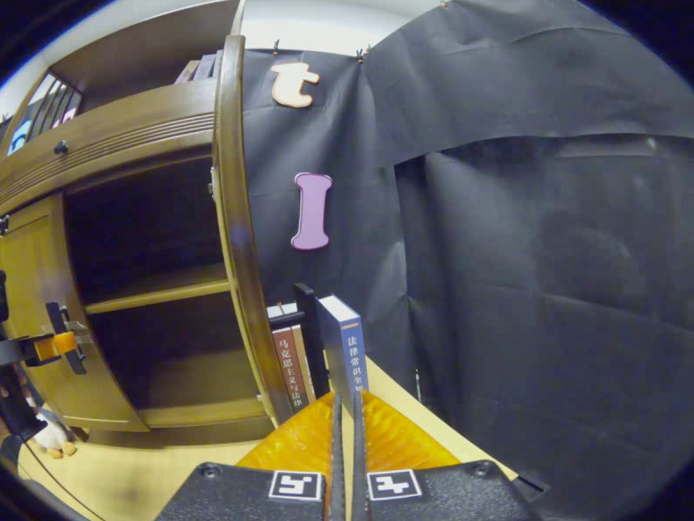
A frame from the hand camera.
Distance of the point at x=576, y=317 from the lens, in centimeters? 45.7 cm.
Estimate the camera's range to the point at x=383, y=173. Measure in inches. 46.4 in.
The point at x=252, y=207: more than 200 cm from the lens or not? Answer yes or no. No.
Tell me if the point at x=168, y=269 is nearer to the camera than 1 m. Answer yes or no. Yes.
